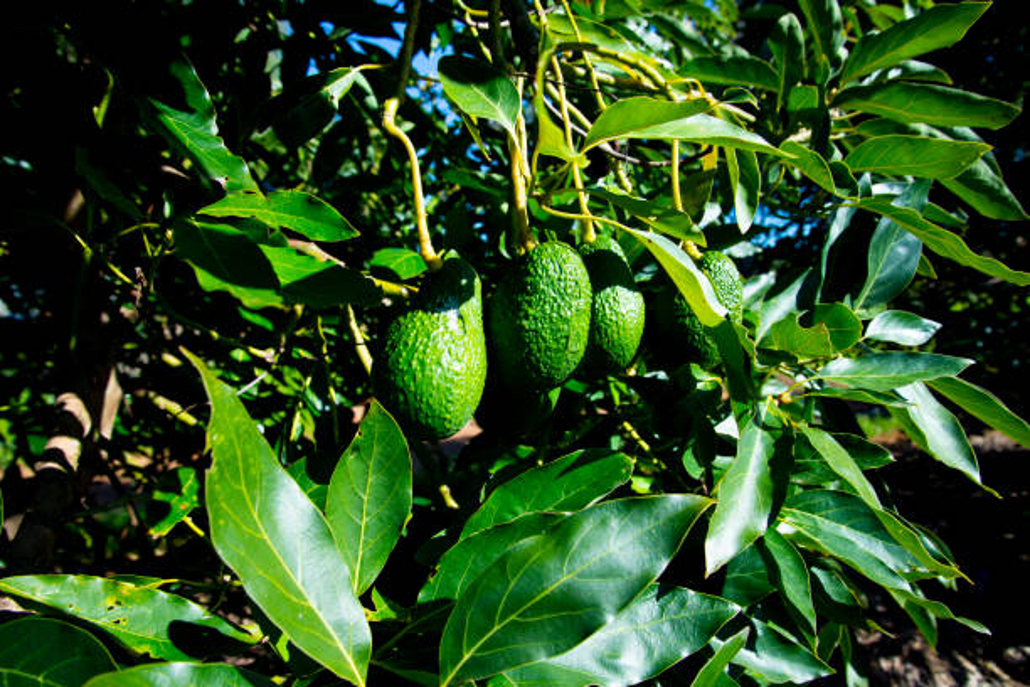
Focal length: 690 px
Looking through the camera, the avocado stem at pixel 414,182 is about 16.3 inches away.
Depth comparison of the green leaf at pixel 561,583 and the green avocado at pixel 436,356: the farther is the green avocado.
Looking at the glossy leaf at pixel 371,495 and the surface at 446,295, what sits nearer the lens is the glossy leaf at pixel 371,495.
